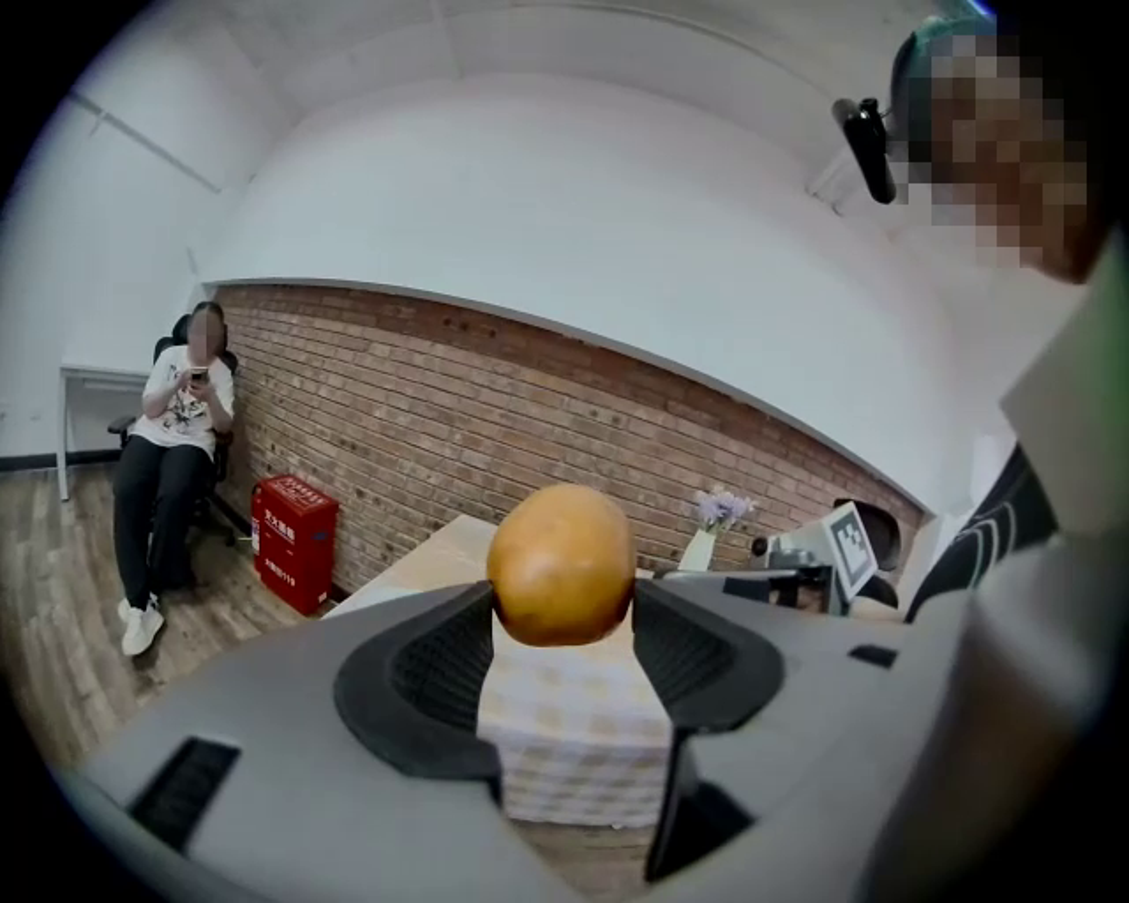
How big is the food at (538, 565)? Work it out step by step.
True size ≈ 5.6 cm
Edges: (487, 565), (634, 565)
Size in the image = 634 - 487 = 147 px
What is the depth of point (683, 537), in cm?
97.7
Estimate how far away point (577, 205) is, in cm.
78.8
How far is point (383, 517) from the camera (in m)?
0.966
